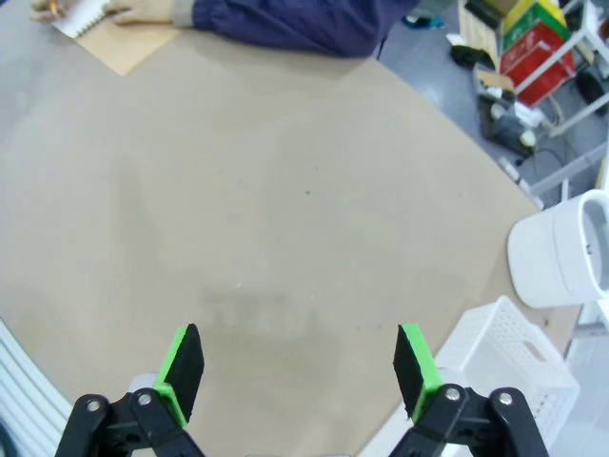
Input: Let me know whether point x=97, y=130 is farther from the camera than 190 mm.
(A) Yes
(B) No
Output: (A)
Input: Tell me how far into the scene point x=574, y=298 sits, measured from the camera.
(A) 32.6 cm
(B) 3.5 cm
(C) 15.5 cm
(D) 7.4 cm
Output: (A)
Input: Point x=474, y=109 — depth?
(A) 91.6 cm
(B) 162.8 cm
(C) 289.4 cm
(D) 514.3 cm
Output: (B)
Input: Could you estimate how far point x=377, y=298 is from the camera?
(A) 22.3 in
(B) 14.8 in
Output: (B)
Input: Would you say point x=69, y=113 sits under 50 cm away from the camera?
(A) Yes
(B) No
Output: (A)
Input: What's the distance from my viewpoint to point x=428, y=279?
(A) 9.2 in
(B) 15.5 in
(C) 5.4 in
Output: (B)
